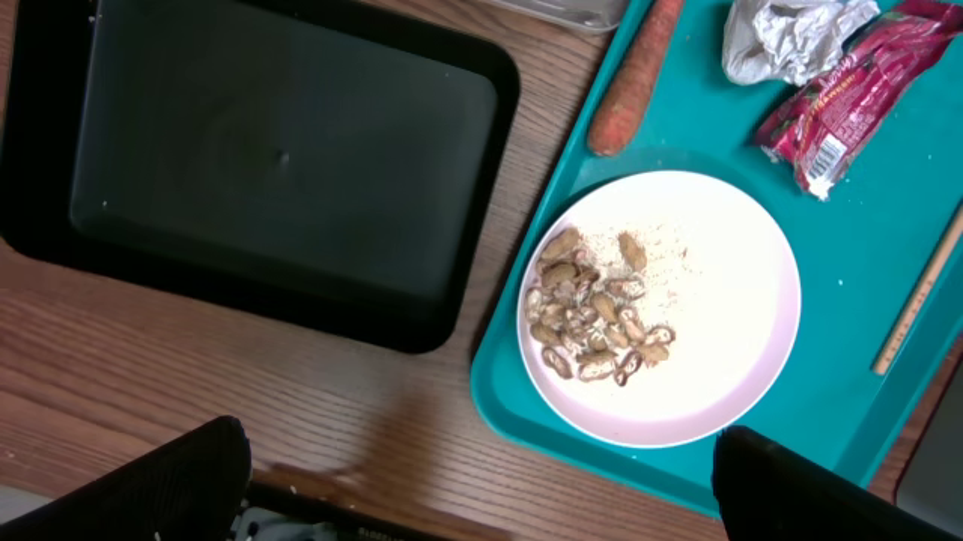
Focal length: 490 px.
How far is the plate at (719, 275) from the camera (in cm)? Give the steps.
Physical size: about 19.0 cm
Edges: (659, 172), (659, 447)
Apparent size = 447 - 172 = 275 px
Depth = focal length * physical size / apparent size = 490 * 19.0 / 275 = 33.9 cm
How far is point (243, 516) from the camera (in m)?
0.327
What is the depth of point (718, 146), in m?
0.318
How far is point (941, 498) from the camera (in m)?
0.345
